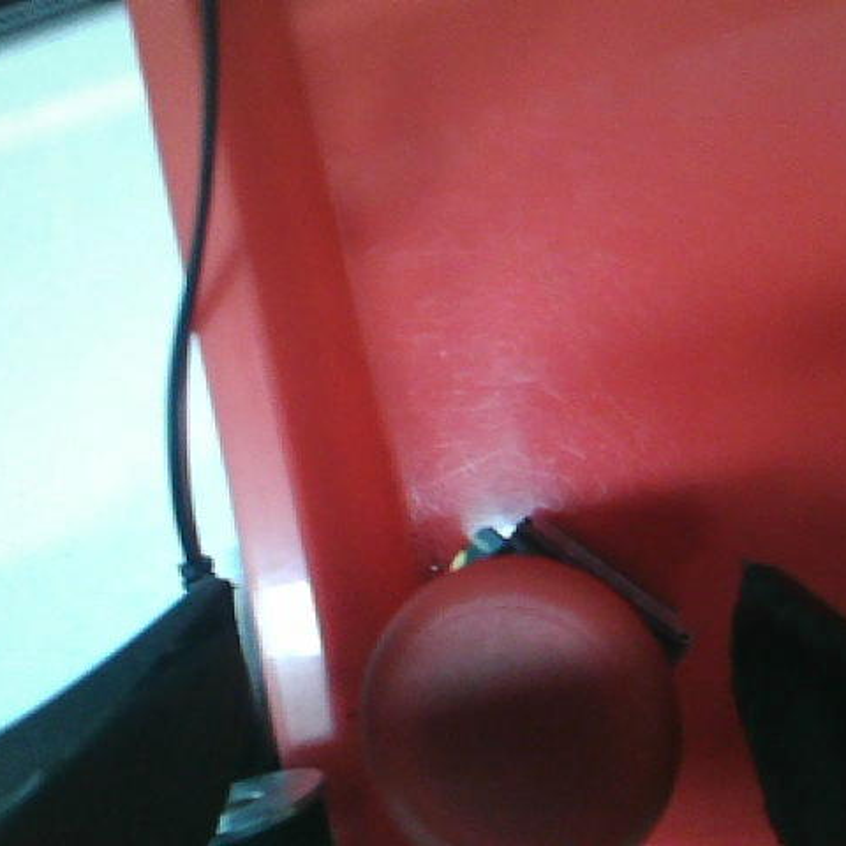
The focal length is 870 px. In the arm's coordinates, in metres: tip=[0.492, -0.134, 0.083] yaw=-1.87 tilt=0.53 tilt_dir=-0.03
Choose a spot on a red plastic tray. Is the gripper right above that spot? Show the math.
Red plastic tray: at (686, 277)
Where the gripper would land: (505, 640)
Offset right in the picture ≈ 0.031 m
Offset up in the picture ≈ 0.065 m
Picture right, in the arm's axes = (cos(yaw), sin(yaw)) = (cos(-1.87), sin(-1.87)) = (-0.295, -0.956)
Picture up, in the arm's axes = (-sin(yaw), cos(yaw)) = (0.956, -0.295)
Move = offset right × picture right + offset up × picture up = 0.031 × (-0.295, -0.956) + 0.065 × (0.956, -0.295) = (0.053, -0.049) m
Goal = tip + move = (0.492, -0.134) + (0.053, -0.049) = (0.545, -0.183) m
Distance to move = √(0.053² + (-0.049)²) = 0.072 m
Lined up (within 0.02 m)? 0.072 ≥ 0.02, so no
